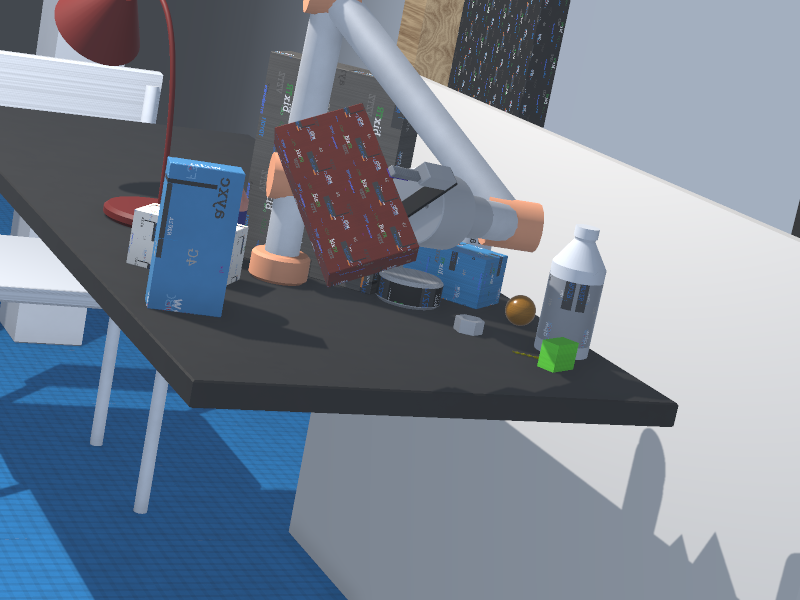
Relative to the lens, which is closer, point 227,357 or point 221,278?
point 227,357

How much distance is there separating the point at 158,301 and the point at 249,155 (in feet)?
3.72

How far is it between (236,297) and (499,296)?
40.4cm

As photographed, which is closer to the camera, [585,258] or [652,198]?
[585,258]

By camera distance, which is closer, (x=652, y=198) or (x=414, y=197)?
(x=414, y=197)

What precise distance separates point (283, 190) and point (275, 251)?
0.267 feet

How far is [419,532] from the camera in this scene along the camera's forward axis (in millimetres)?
3089

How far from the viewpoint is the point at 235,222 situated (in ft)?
6.46

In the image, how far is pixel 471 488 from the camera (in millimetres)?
2932

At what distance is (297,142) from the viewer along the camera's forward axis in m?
1.78

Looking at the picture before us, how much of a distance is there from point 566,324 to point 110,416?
2192 millimetres

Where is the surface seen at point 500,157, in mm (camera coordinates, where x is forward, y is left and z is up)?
(2918, -169, 240)

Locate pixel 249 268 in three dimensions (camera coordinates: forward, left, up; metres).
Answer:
(2.223, 0.193, 0.040)

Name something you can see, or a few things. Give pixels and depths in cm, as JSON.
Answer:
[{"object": "box", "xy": [464, 273], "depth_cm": 227.8}]

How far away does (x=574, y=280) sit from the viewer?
2094 millimetres

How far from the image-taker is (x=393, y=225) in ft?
5.76

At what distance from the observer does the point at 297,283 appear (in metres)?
2.21

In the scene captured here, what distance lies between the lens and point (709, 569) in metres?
2.33
